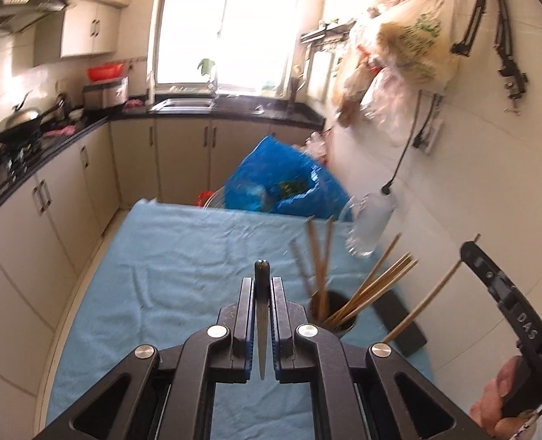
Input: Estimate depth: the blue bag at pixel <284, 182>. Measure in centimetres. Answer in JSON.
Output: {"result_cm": 93.2}
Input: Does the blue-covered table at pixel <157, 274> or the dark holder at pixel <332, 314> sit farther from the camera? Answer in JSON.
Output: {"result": "blue-covered table"}
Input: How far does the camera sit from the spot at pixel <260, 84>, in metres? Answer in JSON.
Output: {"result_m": 1.758}
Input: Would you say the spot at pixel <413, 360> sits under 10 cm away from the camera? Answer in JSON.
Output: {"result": false}
